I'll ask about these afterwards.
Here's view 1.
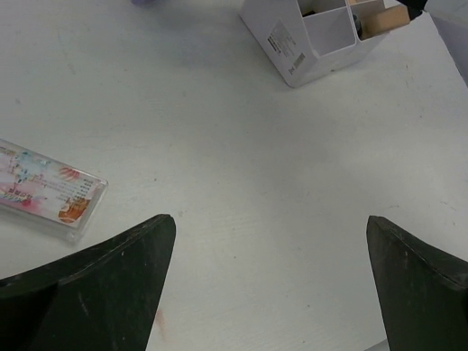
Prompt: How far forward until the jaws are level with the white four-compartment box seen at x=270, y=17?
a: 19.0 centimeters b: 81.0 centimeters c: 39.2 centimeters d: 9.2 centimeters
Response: c

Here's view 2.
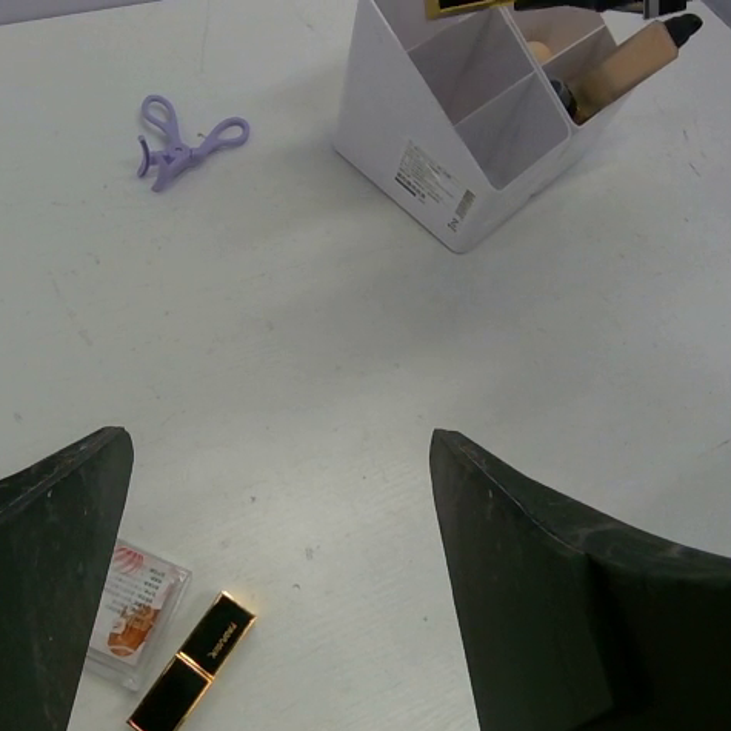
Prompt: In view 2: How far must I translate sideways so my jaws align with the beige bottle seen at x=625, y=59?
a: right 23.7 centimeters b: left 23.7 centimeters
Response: a

